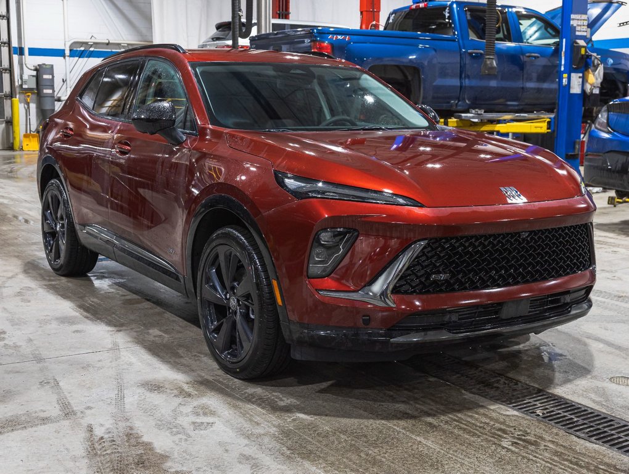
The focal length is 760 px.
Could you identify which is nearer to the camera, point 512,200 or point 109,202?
point 512,200

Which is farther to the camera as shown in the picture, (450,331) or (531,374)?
(531,374)

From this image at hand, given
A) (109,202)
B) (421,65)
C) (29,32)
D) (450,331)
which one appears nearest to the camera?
(450,331)

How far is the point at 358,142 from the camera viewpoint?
3641 mm

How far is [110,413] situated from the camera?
3.18 m

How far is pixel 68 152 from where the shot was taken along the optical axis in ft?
17.0

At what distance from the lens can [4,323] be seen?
4.49 metres

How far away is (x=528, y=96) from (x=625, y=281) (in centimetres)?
568

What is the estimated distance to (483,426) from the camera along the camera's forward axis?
3.08m

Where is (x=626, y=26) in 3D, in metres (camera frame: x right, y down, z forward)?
(6.54, -4.41, 15.91)

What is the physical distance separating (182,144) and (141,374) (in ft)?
3.84

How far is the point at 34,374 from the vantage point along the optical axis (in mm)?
3648

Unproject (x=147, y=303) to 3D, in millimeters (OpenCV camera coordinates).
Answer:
(-1086, 436, 4949)

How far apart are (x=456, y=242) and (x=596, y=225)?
556 centimetres

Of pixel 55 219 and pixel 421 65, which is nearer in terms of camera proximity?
pixel 55 219

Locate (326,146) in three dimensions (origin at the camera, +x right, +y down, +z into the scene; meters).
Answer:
(0.05, -0.41, 3.46)

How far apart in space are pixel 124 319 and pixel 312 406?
1.76 m

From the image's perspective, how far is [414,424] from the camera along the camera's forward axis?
3094 millimetres

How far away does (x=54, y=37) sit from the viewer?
1911 centimetres

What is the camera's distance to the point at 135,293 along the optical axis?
5.22 meters

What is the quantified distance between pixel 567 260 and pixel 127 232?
247cm

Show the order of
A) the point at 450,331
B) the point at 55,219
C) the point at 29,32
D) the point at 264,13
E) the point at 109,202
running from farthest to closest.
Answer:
the point at 29,32 > the point at 264,13 > the point at 55,219 > the point at 109,202 > the point at 450,331

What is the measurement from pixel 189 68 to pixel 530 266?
2.12 meters
